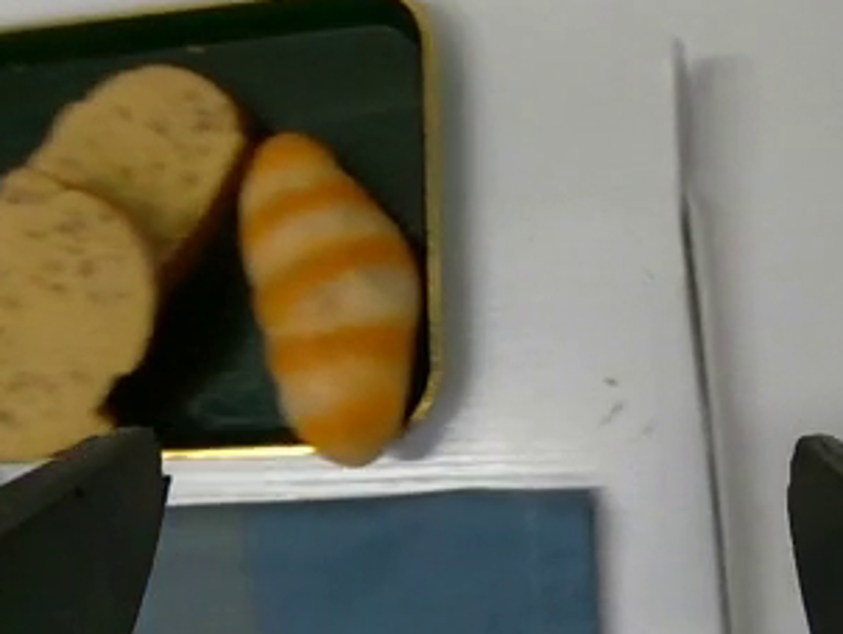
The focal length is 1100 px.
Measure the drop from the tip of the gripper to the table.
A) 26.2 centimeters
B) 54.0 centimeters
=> A) 26.2 centimeters
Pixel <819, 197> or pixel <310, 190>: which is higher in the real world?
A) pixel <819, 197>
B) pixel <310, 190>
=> B) pixel <310, 190>
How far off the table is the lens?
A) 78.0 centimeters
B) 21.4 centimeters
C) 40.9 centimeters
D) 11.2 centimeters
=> C) 40.9 centimeters
